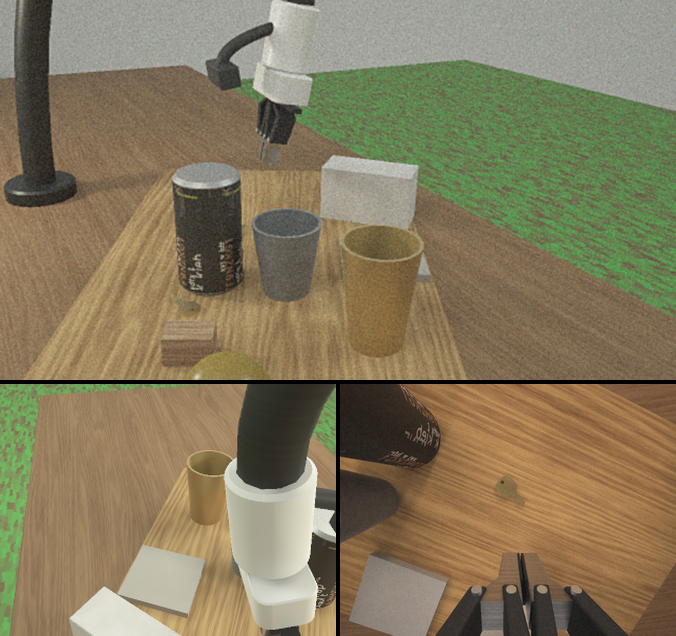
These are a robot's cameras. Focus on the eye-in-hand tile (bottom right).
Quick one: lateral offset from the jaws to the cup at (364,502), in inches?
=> Something like 4.8 inches to the left.
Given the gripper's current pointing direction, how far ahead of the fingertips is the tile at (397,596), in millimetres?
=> 60 millimetres along the approach axis.
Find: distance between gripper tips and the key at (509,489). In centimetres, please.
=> The key at (509,489) is 9.5 centimetres away.
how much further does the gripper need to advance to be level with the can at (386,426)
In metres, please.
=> Something like 0.025 metres.
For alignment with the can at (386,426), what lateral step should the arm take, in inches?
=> 3.2 inches to the left to line up with the can at (386,426).
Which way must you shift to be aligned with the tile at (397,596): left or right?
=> Left, judging by the image.
